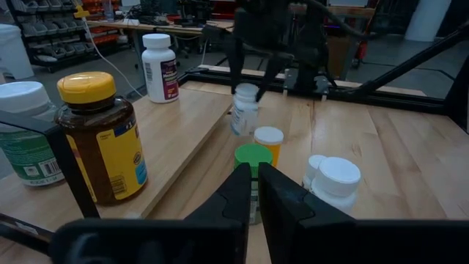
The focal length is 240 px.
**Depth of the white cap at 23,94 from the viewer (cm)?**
23.9

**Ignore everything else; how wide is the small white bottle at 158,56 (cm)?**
6.4

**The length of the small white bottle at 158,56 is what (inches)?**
5.2

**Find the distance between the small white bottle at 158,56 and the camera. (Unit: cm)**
44.8

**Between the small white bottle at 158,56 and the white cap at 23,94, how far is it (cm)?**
24.5

